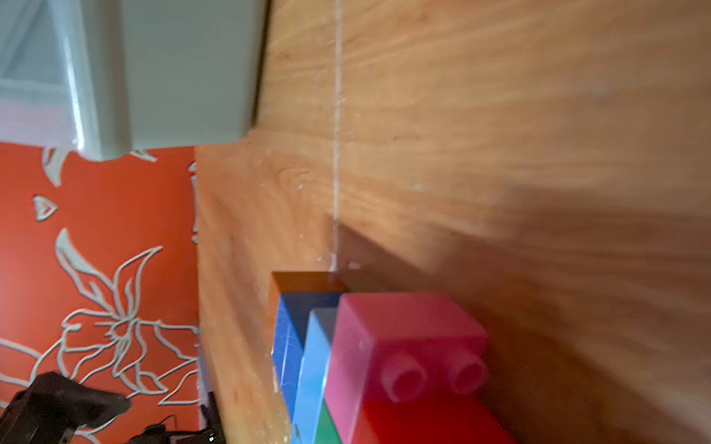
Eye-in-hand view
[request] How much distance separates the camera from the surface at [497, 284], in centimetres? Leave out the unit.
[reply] 10
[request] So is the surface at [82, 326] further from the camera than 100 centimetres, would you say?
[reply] No
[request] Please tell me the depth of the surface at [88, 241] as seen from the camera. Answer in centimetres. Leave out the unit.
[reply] 62
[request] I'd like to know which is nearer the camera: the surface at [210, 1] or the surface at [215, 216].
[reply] surface at [210, 1]
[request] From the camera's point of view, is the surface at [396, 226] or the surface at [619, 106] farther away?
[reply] surface at [396, 226]
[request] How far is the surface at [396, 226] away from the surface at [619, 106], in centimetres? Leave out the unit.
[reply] 7
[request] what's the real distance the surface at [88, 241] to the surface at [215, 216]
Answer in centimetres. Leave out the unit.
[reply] 33
